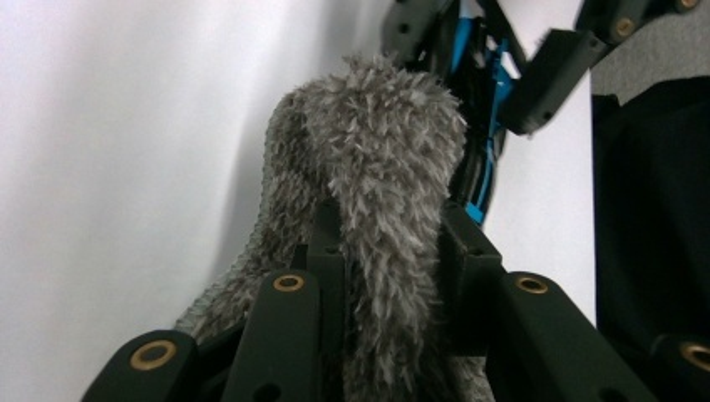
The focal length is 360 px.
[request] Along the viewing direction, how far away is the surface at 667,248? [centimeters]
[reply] Around 26.1cm
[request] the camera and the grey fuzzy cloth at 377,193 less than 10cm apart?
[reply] Yes
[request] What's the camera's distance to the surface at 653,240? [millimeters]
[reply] Around 267mm
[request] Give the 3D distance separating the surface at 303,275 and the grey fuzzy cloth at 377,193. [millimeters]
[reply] Around 24mm
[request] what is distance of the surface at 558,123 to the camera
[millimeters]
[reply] Around 202mm
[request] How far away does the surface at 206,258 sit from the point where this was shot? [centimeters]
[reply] Around 14.3cm
